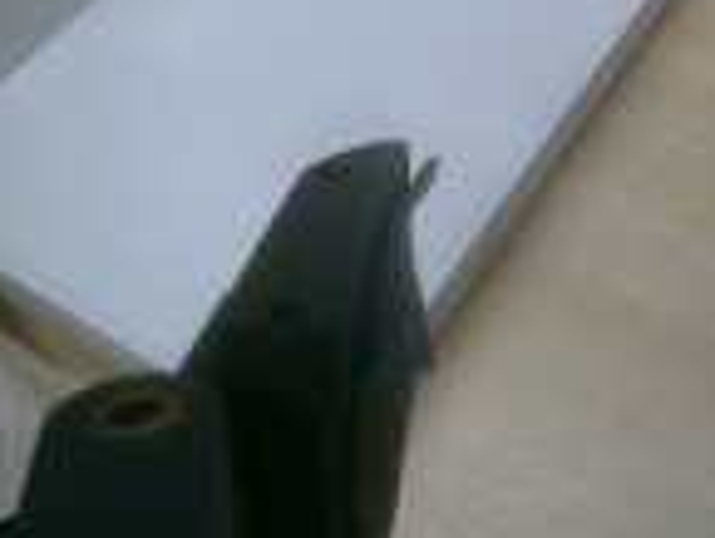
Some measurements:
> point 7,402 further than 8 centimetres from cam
yes
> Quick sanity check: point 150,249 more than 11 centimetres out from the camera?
yes
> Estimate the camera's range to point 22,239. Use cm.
I'd estimate 16.8 centimetres.
